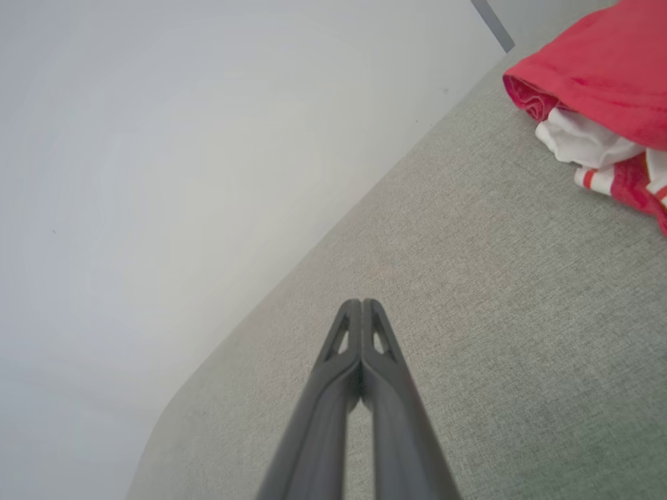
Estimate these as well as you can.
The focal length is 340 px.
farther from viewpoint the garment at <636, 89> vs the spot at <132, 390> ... The spot at <132, 390>.
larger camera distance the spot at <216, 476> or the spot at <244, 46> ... The spot at <244, 46>.
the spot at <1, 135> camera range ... 522 millimeters.
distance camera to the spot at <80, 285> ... 766 millimeters.
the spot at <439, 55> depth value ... 537 millimeters.
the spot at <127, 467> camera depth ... 1027 millimeters.
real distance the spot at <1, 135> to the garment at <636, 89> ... 745 millimeters.
